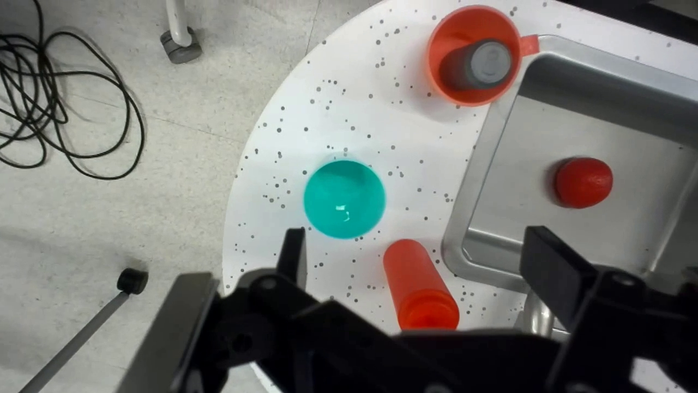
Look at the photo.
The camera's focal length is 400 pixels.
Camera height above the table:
293mm
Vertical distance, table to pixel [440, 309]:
97mm
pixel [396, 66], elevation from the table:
0mm
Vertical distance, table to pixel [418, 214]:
0mm
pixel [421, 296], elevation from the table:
90mm
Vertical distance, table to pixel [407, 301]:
90mm
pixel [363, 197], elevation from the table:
64mm
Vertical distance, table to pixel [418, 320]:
100mm
